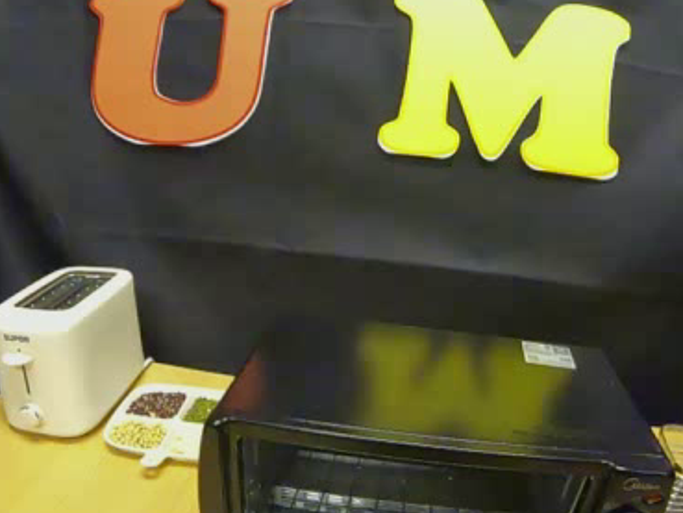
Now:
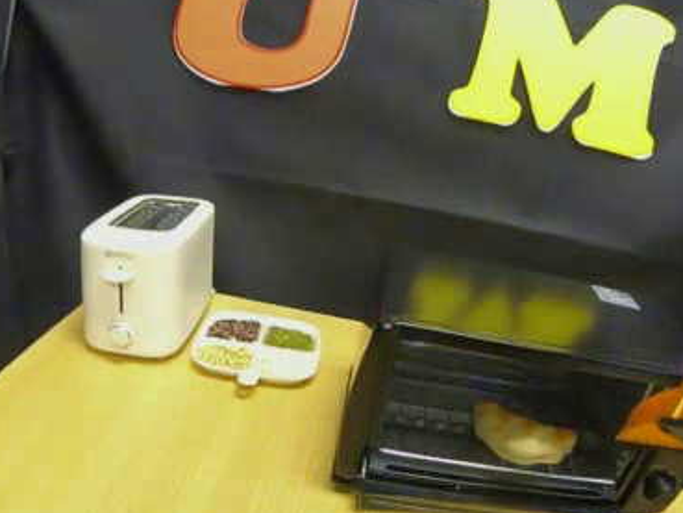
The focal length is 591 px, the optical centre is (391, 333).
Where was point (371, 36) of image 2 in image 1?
[288, 74]
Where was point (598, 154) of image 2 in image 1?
[555, 179]
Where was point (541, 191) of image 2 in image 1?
[492, 227]
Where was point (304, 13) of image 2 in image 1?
[217, 58]
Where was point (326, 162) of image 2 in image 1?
[254, 215]
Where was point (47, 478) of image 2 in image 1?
out of view
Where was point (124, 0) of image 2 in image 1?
[43, 65]
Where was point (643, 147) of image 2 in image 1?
[606, 165]
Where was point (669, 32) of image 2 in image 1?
[623, 30]
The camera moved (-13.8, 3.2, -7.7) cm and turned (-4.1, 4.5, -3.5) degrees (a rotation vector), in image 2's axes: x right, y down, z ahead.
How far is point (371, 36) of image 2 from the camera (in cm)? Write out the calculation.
Match in image 1: (288, 74)
Lens distortion: too large to triangulate
Depth by eye ≈ 73.7 cm
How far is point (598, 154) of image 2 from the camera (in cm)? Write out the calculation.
Match in image 1: (555, 179)
Lens distortion: too large to triangulate
Depth by eye ≈ 80.9 cm
